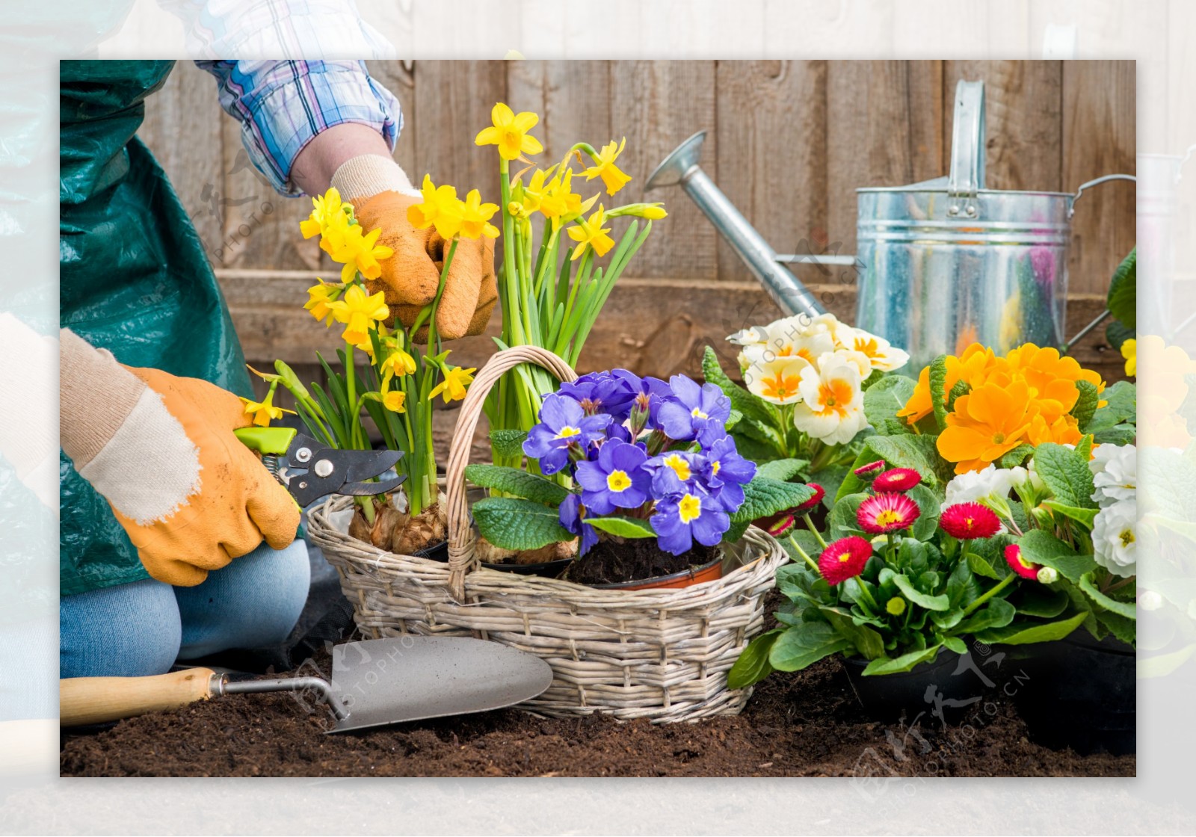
Operator: So which is further, the wicker basket or the plaid shirt sleeve? Tell me briefly.
Robot: The more distant is the plaid shirt sleeve.
Operator: So which is further, the pruning shears or the watering can? Tell me briefly.
Robot: The more distant is the watering can.
Operator: So which is further, the surface at (602, 81) or the surface at (312, 96)? Tell me briefly.
Robot: The more distant is the surface at (602, 81).
Operator: So which is further, the garden trowel or the surface at (815, 218)? Tell me briefly.
Robot: The more distant is the surface at (815, 218).
Operator: How far is the pruning shears at (320, 464) away from the garden trowel at (350, 687)? Tell me briefly.
Robot: That's roughly 0.151m.
Operator: distance from camera to the surface at (87, 591)? Tell me briefly.
Robot: Approximately 1.152m.
Operator: What's the as-the-crow-flies distance from the plaid shirt sleeve at (298, 107) to the surface at (602, 81)? Tell me briefly.
Robot: That's roughly 0.625m.
